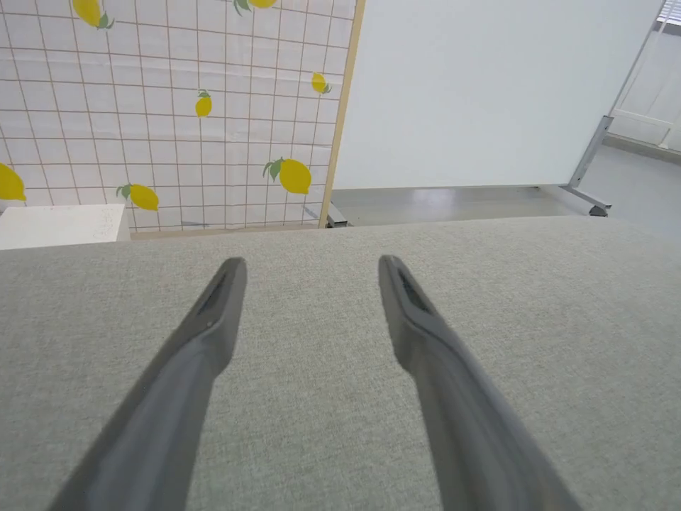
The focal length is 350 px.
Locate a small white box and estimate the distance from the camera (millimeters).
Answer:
[52, 227], 599 millimeters

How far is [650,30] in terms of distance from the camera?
3.972ft

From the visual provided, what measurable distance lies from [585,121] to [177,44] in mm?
1431

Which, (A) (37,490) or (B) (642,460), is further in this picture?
(B) (642,460)

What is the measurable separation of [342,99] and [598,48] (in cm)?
99.2

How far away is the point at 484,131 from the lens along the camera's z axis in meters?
1.205

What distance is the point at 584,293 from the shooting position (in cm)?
32.0

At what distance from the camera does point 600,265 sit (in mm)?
379

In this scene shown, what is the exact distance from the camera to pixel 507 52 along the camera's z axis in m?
1.058

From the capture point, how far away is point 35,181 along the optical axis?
60.6cm

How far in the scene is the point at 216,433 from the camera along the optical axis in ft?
0.512

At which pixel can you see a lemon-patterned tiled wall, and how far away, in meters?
[93,107], 0.579 meters

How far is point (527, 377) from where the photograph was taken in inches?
8.88

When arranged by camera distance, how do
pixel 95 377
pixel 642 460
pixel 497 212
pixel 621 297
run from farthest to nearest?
1. pixel 497 212
2. pixel 621 297
3. pixel 642 460
4. pixel 95 377

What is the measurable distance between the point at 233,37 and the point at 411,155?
2.253 feet

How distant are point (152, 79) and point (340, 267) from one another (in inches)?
22.46

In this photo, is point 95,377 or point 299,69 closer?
point 95,377

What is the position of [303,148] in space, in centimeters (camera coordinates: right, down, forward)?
(-8.7, -24.8, 79.5)

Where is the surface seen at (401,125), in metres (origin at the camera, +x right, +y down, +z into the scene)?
(0.180, -0.392, 1.066)
